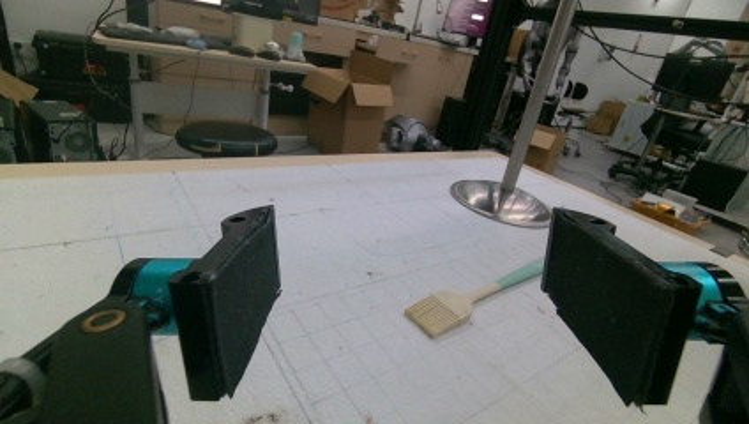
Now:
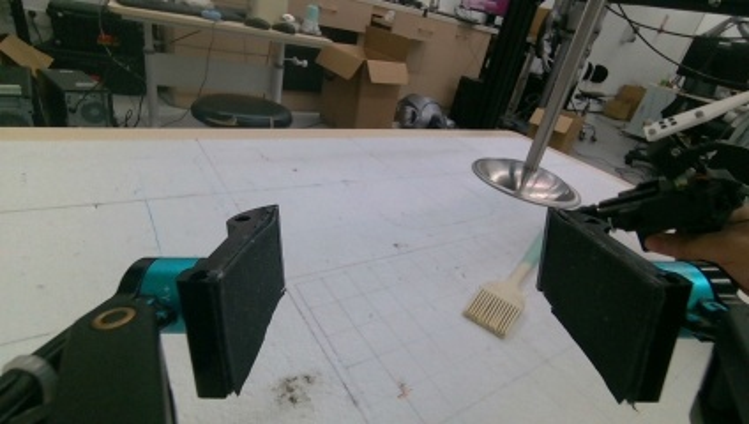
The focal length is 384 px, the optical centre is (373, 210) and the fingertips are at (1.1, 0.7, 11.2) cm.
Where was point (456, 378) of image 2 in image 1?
[425, 409]
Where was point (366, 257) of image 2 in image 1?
[339, 286]
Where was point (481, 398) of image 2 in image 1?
out of view
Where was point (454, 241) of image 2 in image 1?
[429, 266]
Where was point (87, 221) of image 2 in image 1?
[54, 261]
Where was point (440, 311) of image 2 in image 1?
[411, 340]
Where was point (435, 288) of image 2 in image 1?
[407, 317]
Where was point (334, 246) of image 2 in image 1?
[307, 277]
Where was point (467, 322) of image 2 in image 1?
[438, 350]
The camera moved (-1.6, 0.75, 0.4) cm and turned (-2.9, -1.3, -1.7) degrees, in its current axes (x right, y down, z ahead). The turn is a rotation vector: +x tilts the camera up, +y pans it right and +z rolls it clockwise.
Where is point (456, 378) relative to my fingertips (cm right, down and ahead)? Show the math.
Match in image 1: (425, 409)
Lens distortion: small
Corrected for the turn = (425, 409) rotated by (2.9, 1.3, 1.7) degrees = (427, 387)
Disparity in x = 427 − 456 = -29 px
Pixels from centre = 427 − 373 = 54 px
Depth = (focal length × move right − pixels from centre × move ahead) ÷ disparity = (384 × (-1.6) − 54 × 0.4) ÷ (-29) = (-614.4 − 21.6) ÷ (-29) = -636 ÷ (-29) = 21.9 cm
Right of the camera = (x − centre x) × depth ÷ focal length = (456 − 373) × 21.9 ÷ 384 = 4.7 cm
Down from the camera = (y − centre y) × depth ÷ focal length = (378 − 210) × 21.9 ÷ 384 = 9.6 cm
From the fingertips = (right, down, depth) − fingertips = (4.7, 9.6, 21.9) − (1.1, 0.7, 11.2) = (3.6, 8.9, 10.7) cm
Would closing now pinch that exact spot? no
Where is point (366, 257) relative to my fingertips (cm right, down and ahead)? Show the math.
Match in image 1: (339, 286)
Lens distortion: small
Corrected for the turn = (339, 286) rotated by (2.9, 1.3, 1.7) degrees = (346, 265)
Disparity in x = 346 − 366 = -20 px
Pixels from centre = 346 − 373 = -27 px
Depth = (focal length × move right − pixels from centre × move ahead) ÷ disparity = (384 × (-1.6) − (-27) × 0.4) ÷ (-20) = (-614.4 − (-10.8)) ÷ (-20) = -603.6 ÷ (-20) = 30.2 cm
Right of the camera = (x − centre x) × depth ÷ focal length = (366 − 373) × 30.2 ÷ 384 = -0.6 cm
Down from the camera = (y − centre y) × depth ÷ focal length = (257 − 210) × 30.2 ÷ 384 = 3.7 cm
From the fingertips = (right, down, depth) − fingertips = (-0.6, 3.7, 30.2) − (1.1, 0.7, 11.2) = (-1.7, 3.0, 19.0) cm
Would closing now pinch that exact spot? no
